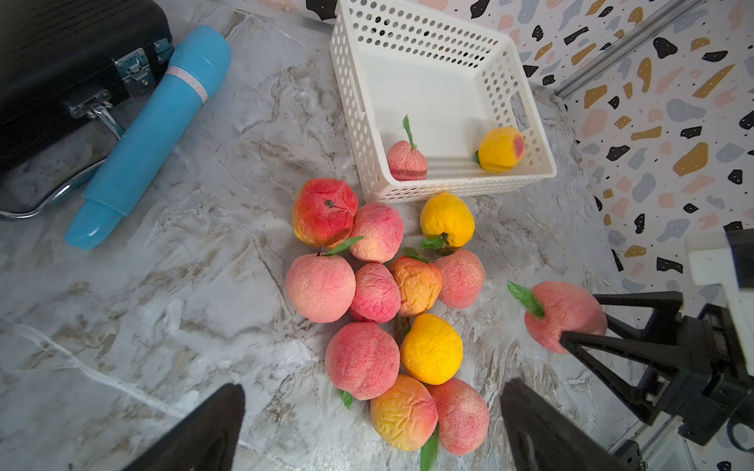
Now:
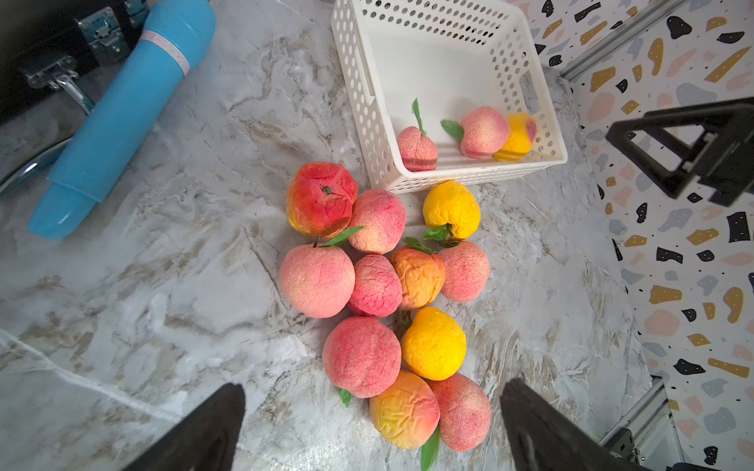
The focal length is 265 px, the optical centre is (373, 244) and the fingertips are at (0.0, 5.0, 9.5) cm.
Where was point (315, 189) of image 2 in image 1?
[318, 202]
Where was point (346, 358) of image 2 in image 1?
[347, 360]
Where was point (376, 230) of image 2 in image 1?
[375, 240]
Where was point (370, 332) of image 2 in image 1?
[370, 336]
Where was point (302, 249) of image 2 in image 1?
[306, 258]
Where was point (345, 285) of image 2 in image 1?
[346, 291]
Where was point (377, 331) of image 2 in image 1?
[377, 334]
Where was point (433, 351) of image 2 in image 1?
[431, 355]
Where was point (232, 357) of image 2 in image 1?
[241, 359]
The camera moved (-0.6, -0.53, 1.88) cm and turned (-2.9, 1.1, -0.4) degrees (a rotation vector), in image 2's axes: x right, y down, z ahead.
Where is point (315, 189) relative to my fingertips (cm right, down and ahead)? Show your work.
In image 1: (318, 202)
Lens distortion: small
With the camera's turn undone = (318, 202) rotated by (2.9, -1.1, 0.4) degrees = (312, 188)
Disparity in x = 312 - 315 = -3 px, too small to triangulate
Estimated depth ~ 24.5 cm
Right of the camera ~ -5.3 cm
Down from the camera ~ -4.8 cm
From the fingertips = (right, down, depth) - fingertips = (-5.3, -4.8, 24.5) - (0.0, 5.0, 9.5) = (-5.3, -9.8, 15.0) cm
Between the fingers? no
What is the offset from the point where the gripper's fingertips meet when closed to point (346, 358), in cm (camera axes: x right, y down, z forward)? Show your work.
In image 1: (347, 360)
Lens distortion: small
With the camera's turn undone = (347, 360) rotated by (2.9, -1.1, 0.4) degrees = (342, 344)
Disparity in y = 344 - 358 = -14 px
Pixels from centre = 344 - 244 = 100 px
Depth = (focal length * move down - pixels from centre * move ahead) / disparity = (265 * (-0.53) - 100 * 1.88) / (-14) = (-140.45 - 188) / (-14) = -328.45 / (-14) = 23.5 cm
Right of the camera ~ -2.4 cm
Down from the camera ~ 9.4 cm
From the fingertips = (right, down, depth) - fingertips = (-2.4, 9.4, 23.5) - (0.0, 5.0, 9.5) = (-2.4, 4.4, 14.0) cm
Between the fingers? no
